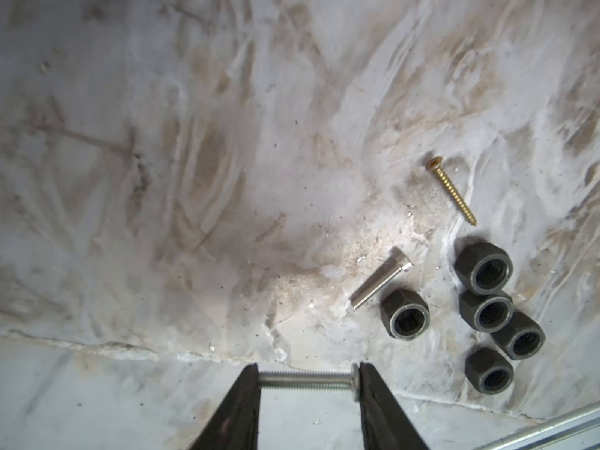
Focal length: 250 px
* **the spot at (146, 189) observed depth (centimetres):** 10.9
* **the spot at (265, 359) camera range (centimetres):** 13.7
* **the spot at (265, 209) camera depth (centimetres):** 11.3
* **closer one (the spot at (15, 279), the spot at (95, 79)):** spot at (95, 79)
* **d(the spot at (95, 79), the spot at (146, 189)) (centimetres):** 3.9
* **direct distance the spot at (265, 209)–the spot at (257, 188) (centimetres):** 0.9
